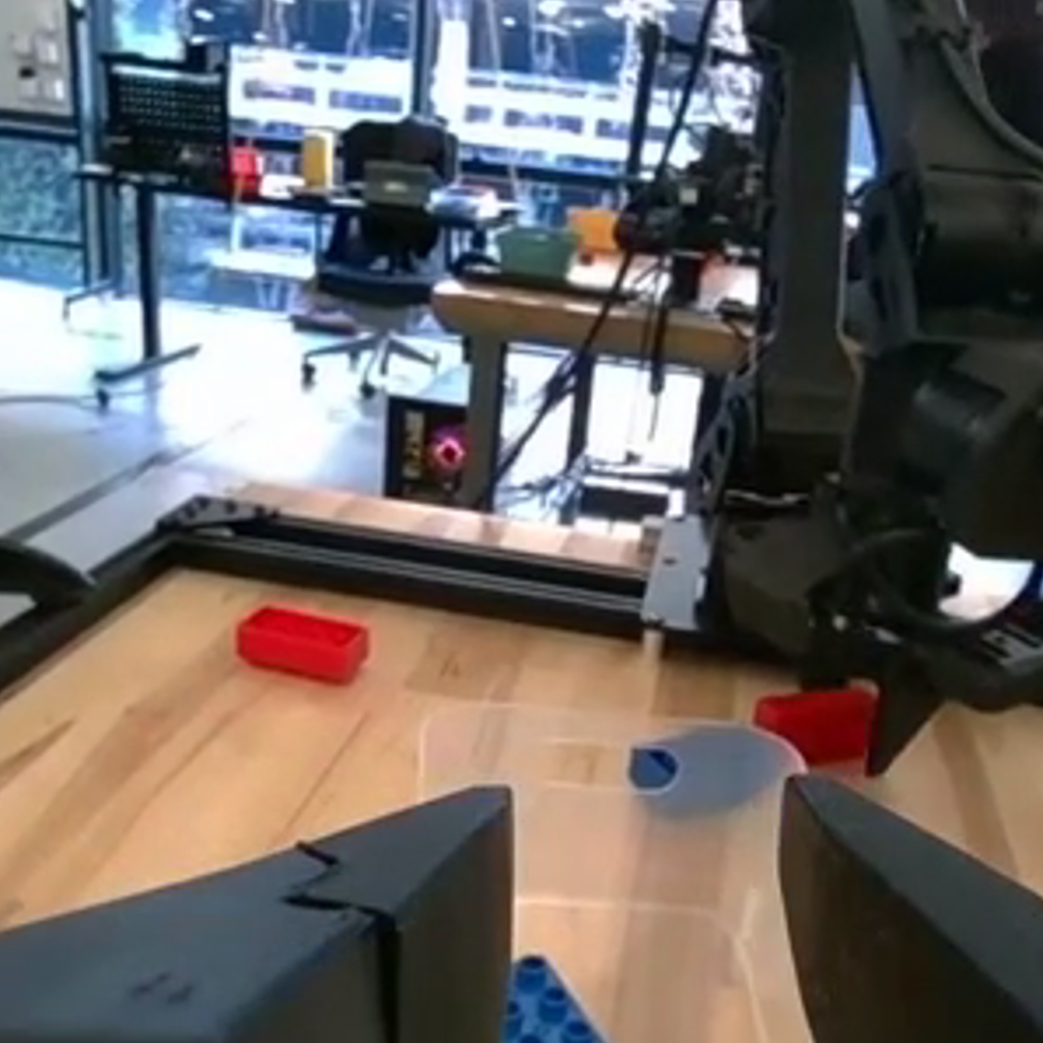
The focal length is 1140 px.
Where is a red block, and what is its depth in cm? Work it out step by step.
Position in the image: (313, 645)
Endpoints: (238, 630), (365, 657)
Span in pixels = √((365 - 238)² + (657 - 630)²) = 130 px
Real span ≈ 7.2 cm
Depth = focal length · real span / span in pixels = 1140 · 7.2 / 130 = 63.1 cm
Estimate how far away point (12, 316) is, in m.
4.580
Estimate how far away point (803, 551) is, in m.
0.532
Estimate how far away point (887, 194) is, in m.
0.476
